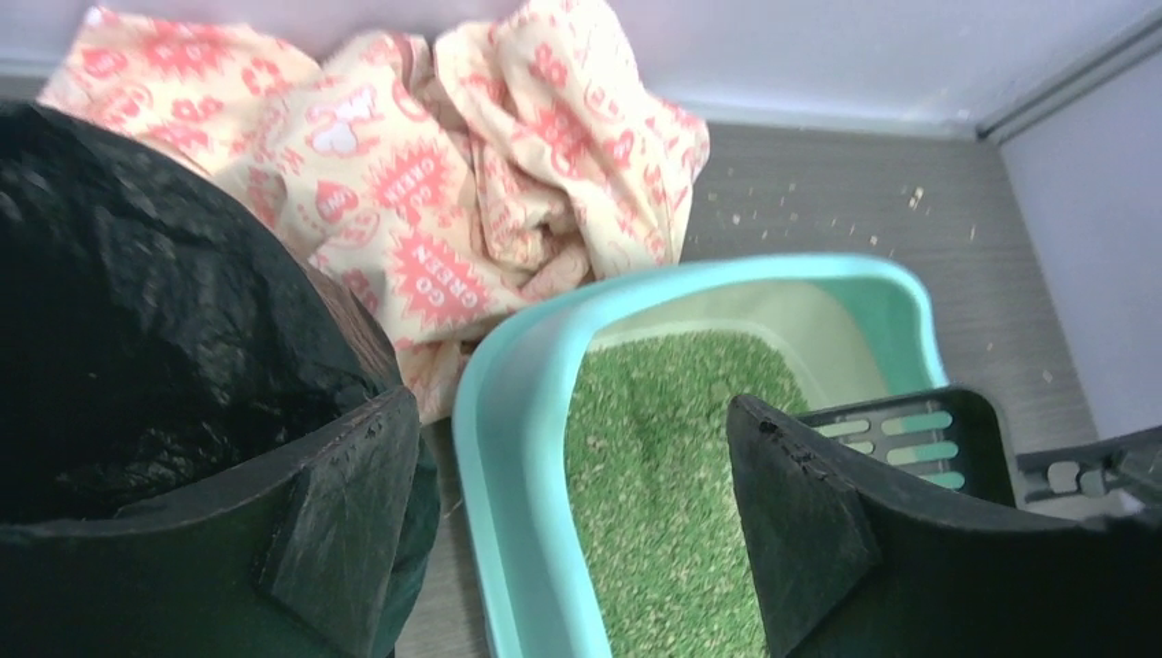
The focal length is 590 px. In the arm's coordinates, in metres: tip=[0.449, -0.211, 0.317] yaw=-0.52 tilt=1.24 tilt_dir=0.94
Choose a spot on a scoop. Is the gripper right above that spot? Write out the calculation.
Scoop: at (932, 425)
Spot straight below the gripper: (465, 483)
Error right in the picture ≈ 0.219 m
Error up in the picture ≈ 0.023 m
Picture right, in the arm's axes = (cos(yaw), sin(yaw)) = (cos(-0.52), sin(-0.52)) = (0.868, -0.497)
Picture up, in the arm's axes = (-sin(yaw), cos(yaw)) = (0.497, 0.868)
Move = error right × picture right + error up × picture up = 0.219 × (0.868, -0.497) + 0.023 × (0.497, 0.868) = (0.202, -0.089) m
Goal = tip + move = (0.449, -0.211) + (0.202, -0.089) = (0.651, -0.300) m
Length of the move = √(0.202² + (-0.089)²) = 0.221 m
Lined up (within 0.02 m)? 0.221 ≥ 0.02, so no
